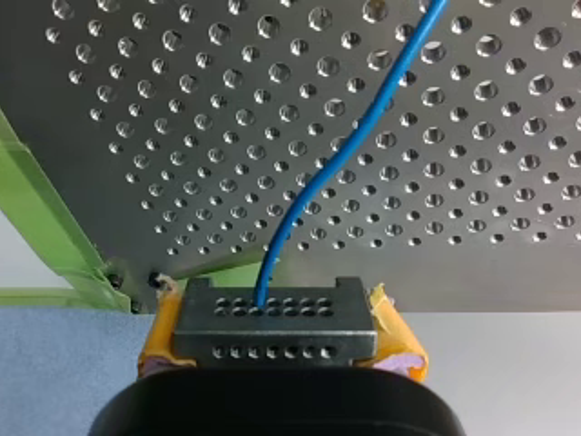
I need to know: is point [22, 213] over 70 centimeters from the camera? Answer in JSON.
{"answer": false}
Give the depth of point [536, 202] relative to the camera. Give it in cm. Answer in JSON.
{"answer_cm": 26.7}
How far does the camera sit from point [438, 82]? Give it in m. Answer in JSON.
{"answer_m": 0.225}
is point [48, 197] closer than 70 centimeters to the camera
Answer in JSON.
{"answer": true}
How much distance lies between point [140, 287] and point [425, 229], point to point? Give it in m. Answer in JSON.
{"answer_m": 0.189}
